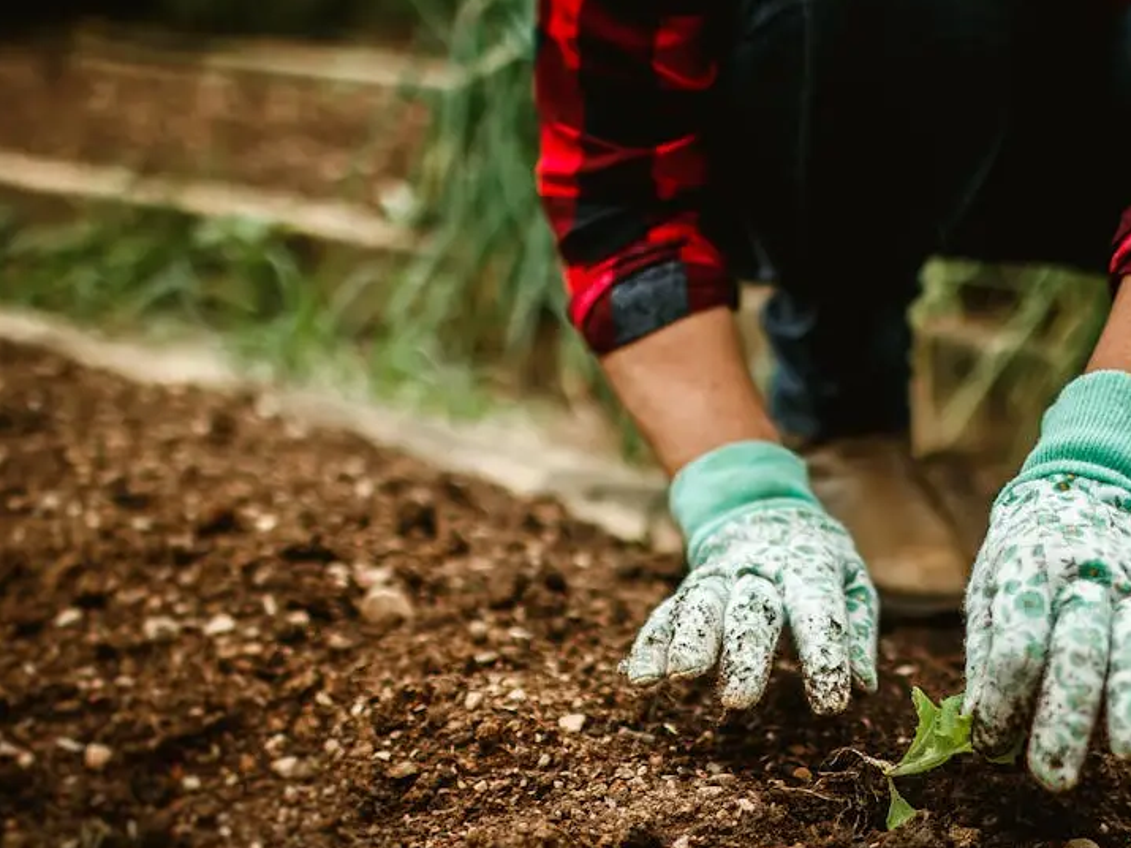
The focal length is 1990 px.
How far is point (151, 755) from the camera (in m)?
1.05
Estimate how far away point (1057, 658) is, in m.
0.92
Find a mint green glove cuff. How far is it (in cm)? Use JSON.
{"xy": [1117, 439], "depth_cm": 98.0}
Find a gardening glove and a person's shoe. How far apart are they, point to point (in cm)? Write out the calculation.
Gardening glove: pixel (1089, 589), depth: about 93.1 cm
Person's shoe: pixel (892, 521), depth: about 127.7 cm
Difference across the image: about 8.0 cm
Depth difference = 127.7 - 93.1 = 34.6 cm
Straight-line distance = sqrt(difference across the image^2 + depth difference^2) = sqrt(8.0^2 + 34.6^2) = 35.5 cm
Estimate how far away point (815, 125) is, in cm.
113.8
